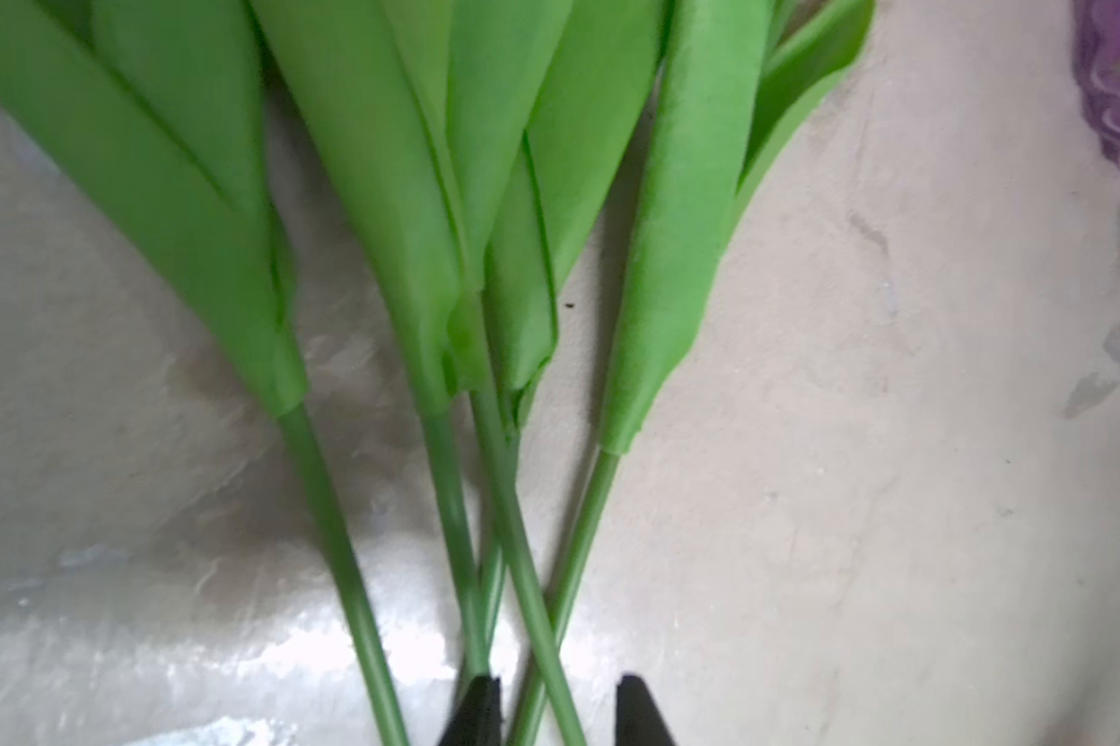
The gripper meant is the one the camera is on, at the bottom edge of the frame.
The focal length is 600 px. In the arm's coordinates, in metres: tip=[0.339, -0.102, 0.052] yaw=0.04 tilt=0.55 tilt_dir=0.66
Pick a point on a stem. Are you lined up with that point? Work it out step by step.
Stem: pixel (295, 422)
Spot straight below the gripper: (495, 607)
Offset right in the picture: about -0.034 m
Offset up in the picture: about 0.040 m
Picture right, in the arm's axes = (cos(yaw), sin(yaw)) = (cos(0.04), sin(0.04)) = (0.999, 0.040)
Picture up, in the arm's axes = (-sin(yaw), cos(yaw)) = (-0.040, 0.999)
Move = offset right * picture right + offset up * picture up = -0.034 * (0.999, 0.040) + 0.040 * (-0.040, 0.999) = (-0.036, 0.039) m
Goal = tip + move = (0.339, -0.102) + (-0.036, 0.039) = (0.303, -0.063) m
Distance to move = sqrt((-0.036)^2 + 0.039^2) = 0.053 m
Lined up (within 0.02 m)? 0.053 >= 0.02, so no
